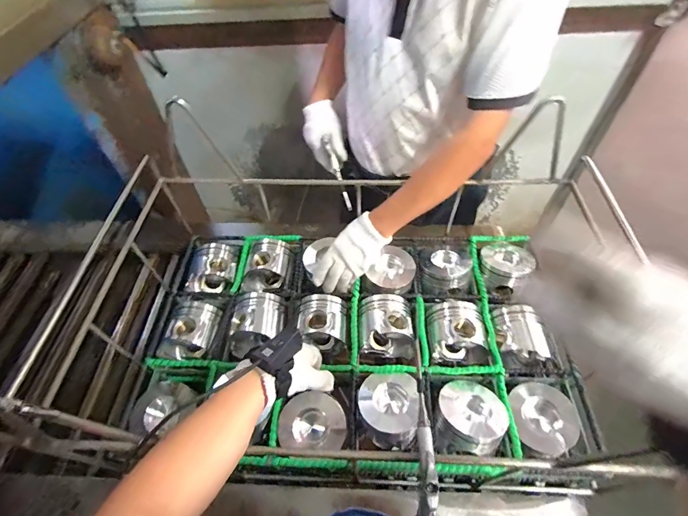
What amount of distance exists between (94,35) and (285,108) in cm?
60.7

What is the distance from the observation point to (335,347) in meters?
0.74

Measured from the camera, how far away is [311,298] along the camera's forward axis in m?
0.74

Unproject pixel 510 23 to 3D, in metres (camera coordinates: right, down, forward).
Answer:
(0.238, -0.336, 0.518)

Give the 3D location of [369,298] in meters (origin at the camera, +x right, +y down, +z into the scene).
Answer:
(0.052, 0.083, 0.739)

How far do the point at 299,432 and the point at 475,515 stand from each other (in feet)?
0.99

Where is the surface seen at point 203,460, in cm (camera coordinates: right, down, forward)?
(-15.0, 21.5, 38.3)

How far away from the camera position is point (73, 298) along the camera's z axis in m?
0.91

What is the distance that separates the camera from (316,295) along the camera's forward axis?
29.39 inches

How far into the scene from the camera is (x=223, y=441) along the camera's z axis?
401mm

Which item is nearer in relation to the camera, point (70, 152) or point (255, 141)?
point (70, 152)

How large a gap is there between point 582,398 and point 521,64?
556 millimetres

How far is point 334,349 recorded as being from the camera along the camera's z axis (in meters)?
0.74

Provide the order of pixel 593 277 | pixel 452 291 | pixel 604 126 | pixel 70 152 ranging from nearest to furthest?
pixel 593 277 < pixel 452 291 < pixel 70 152 < pixel 604 126

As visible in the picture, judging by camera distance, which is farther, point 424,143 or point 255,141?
point 255,141

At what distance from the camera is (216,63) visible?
3.332ft

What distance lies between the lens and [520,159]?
51.41 inches

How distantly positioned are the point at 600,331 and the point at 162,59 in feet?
3.51

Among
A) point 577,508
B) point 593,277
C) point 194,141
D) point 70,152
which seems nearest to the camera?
point 593,277

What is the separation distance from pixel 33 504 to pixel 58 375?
1.093 feet

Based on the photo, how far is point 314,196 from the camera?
4.239 feet

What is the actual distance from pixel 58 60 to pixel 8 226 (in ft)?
1.72

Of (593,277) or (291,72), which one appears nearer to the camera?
(593,277)
